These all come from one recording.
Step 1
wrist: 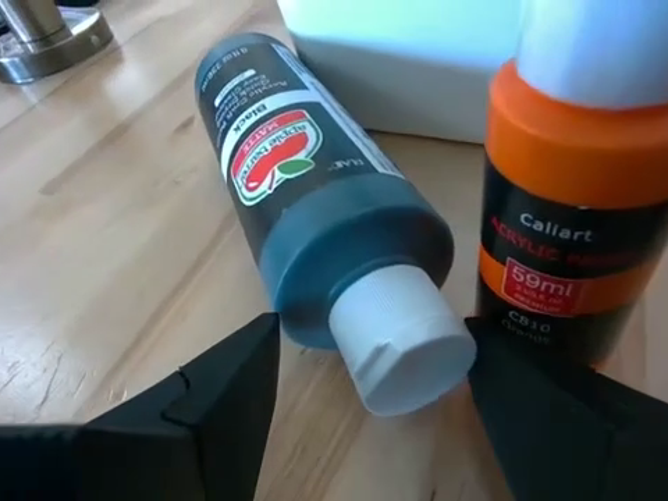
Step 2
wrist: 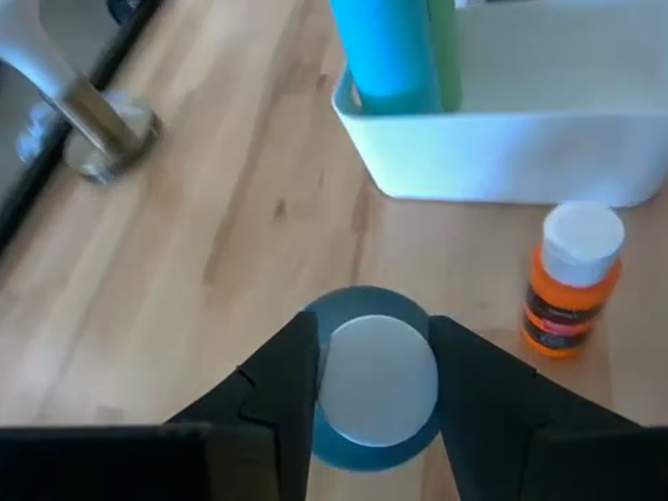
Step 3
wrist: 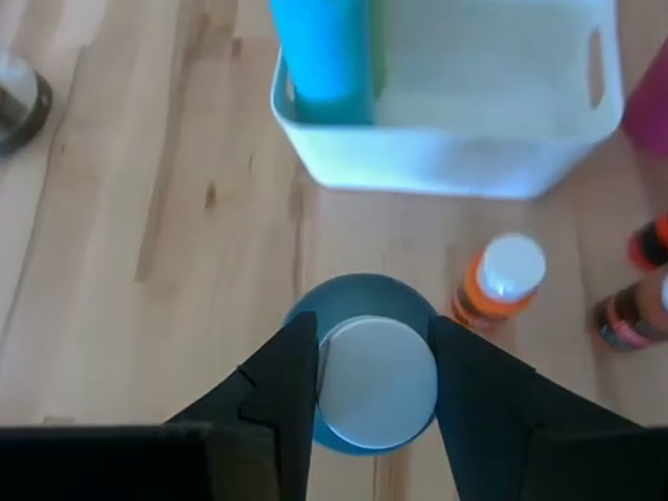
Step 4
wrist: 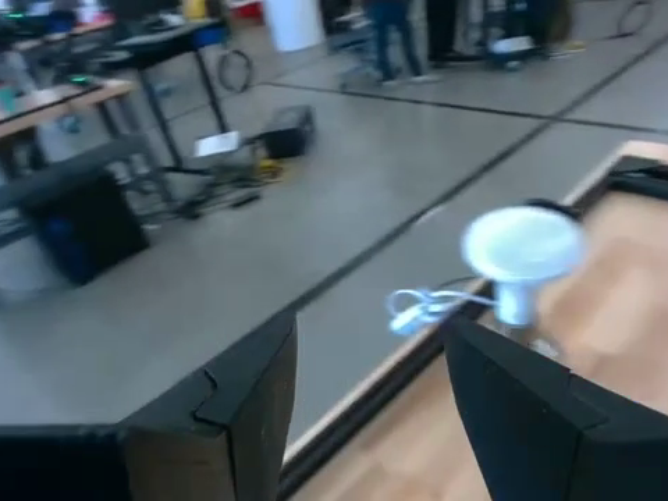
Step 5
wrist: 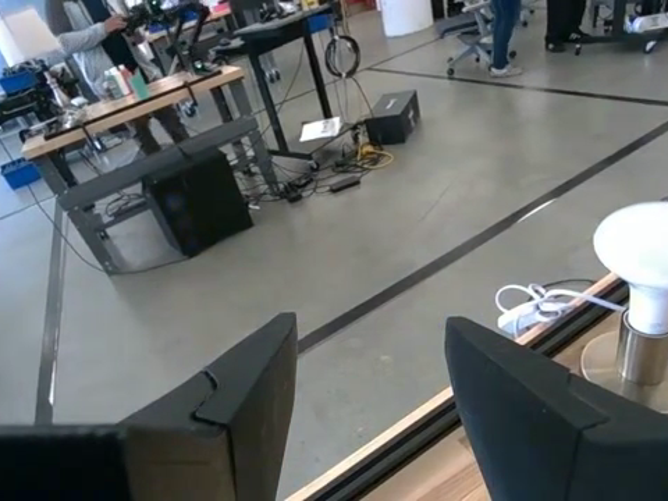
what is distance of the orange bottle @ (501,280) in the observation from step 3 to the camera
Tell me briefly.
About 19.8 centimetres from the camera.
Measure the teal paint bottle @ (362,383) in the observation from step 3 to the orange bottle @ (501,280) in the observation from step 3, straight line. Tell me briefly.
12.8 centimetres or so.
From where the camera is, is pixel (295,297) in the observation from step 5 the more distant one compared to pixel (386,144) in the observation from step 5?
no
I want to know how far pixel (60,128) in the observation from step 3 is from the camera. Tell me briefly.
It's 37.9 centimetres away.
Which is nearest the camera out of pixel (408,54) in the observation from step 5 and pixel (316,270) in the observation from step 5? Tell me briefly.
Closer: pixel (316,270) in the observation from step 5
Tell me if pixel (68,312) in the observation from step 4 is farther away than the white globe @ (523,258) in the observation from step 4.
yes
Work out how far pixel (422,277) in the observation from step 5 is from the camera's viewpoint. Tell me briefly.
Around 197.3 centimetres.
